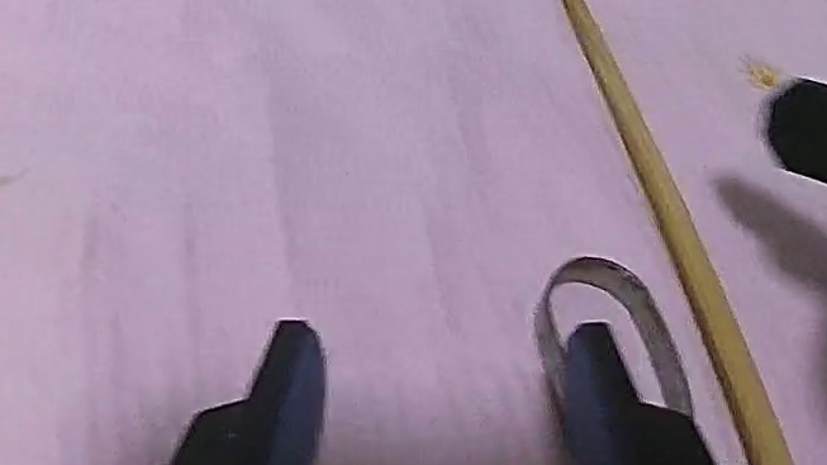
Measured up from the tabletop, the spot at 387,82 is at 0 centimeters.
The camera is 12 centimeters above the tabletop.
